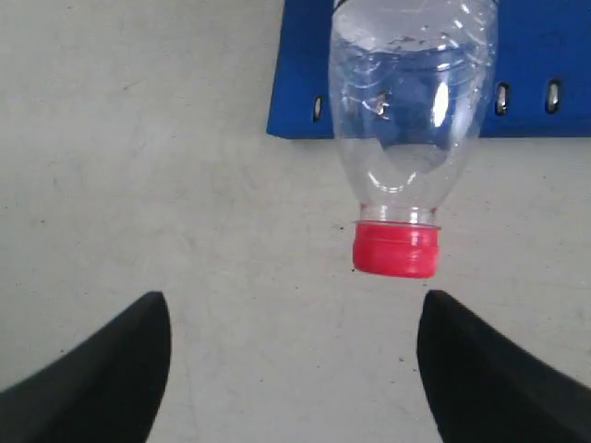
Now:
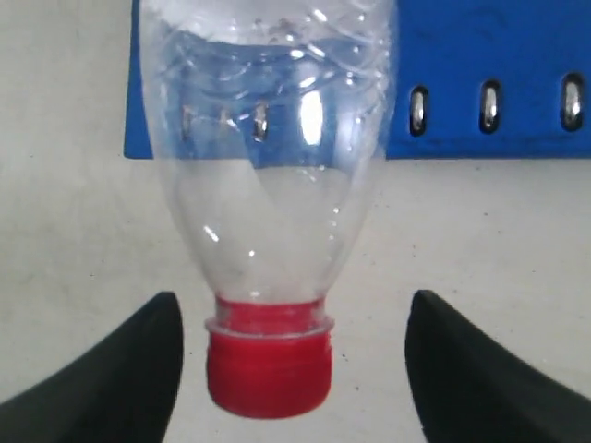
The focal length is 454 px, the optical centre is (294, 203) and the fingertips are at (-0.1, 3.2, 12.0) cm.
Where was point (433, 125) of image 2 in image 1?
[512, 108]
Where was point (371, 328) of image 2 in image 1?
[449, 262]
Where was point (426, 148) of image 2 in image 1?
[507, 124]
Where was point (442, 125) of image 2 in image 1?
[519, 108]
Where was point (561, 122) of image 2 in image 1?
out of view
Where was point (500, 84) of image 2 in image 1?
[561, 81]
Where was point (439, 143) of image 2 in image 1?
[516, 120]
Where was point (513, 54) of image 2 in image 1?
[571, 62]
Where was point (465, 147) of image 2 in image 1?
[534, 123]
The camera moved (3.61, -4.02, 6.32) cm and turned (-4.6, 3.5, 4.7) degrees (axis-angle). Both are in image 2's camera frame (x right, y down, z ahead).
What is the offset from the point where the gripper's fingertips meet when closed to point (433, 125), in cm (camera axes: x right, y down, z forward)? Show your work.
Match in image 1: (512, 108)
Lens distortion: small
Corrected for the turn = (512, 108) rotated by (4.6, -3.5, -4.7) degrees = (473, 56)
Shift in y = 56 - 125 = -69 px
Pixels from centre = 56 - 203 = -147 px
Depth = (focal length × move down - pixels from centre × move ahead) / shift = (454 × (-4.02) - (-147) × 6.32) / (-69) = (-1825.08 - (-929.04)) / (-69) = -896.04 / (-69) = 13.0 cm
Right of the camera = (x - centre x) × depth / focal length = (433 - 294) × 13.0 / 454 = 4.0 cm
Down from the camera = (y - centre y) × depth / focal length = (125 - 203) × 13.0 / 454 = -2.2 cm
Offset = (right, down, depth) - fingertips = (4.0, -2.2, 13.0) - (-0.1, 3.2, 12.0) = (4.1, -5.4, 1.0) cm
If I closed now, would that point be between the fingertips? no
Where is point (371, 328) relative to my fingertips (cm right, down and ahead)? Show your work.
Match in image 1: (449, 262)
Lens distortion: small
Corrected for the turn = (449, 262) rotated by (4.6, -3.5, -4.7) degrees = (421, 213)
Shift in y = 213 - 328 = -115 px
Pixels from centre = 213 - 203 = 10 px
Depth = (focal length × move down - pixels from centre × move ahead) / shift = (454 × (-4.02) - 10 × 6.32) / (-115) = (-1825.08 - 63.2) / (-115) = -1888.28 / (-115) = 16.4 cm
Right of the camera = (x - centre x) × depth / focal length = (371 - 294) × 16.4 / 454 = 2.8 cm
Down from the camera = (y - centre y) × depth / focal length = (328 - 203) × 16.4 / 454 = 4.5 cm
Offset = (right, down, depth) - fingertips = (2.8, 4.5, 16.4) - (-0.1, 3.2, 12.0) = (2.9, 1.3, 4.4) cm
If I closed now, would that point be between the fingertips? no
